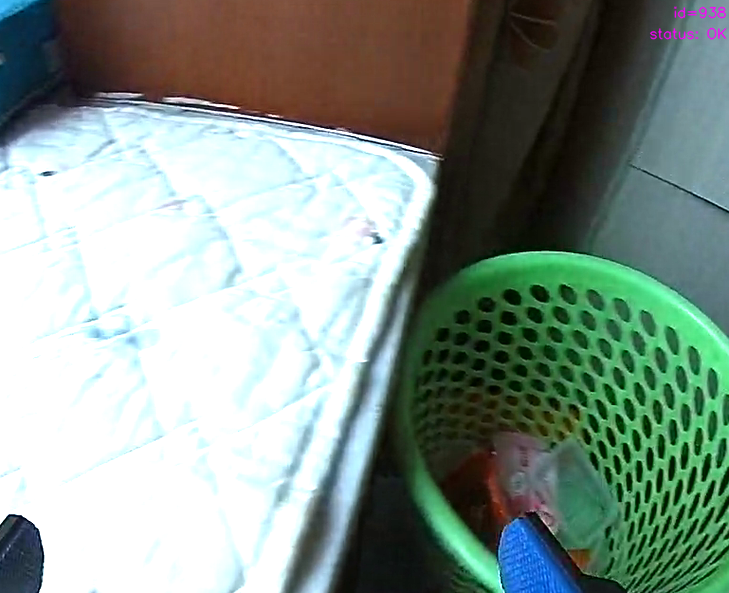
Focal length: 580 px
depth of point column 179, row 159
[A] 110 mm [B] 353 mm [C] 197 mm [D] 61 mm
[B]
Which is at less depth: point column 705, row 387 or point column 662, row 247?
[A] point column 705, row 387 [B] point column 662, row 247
[A]
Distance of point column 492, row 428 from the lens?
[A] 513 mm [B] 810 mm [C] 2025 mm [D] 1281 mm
[A]
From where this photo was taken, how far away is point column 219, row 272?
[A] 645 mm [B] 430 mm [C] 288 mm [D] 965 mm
[C]
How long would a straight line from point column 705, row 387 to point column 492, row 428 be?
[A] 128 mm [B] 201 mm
[B]
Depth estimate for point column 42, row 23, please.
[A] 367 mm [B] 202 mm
[A]
